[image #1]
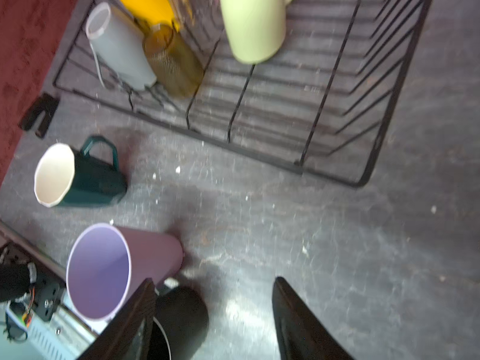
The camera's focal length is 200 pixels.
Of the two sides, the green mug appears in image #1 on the left.
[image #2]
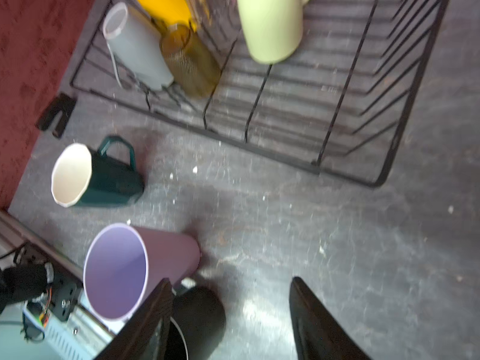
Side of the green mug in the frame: left.
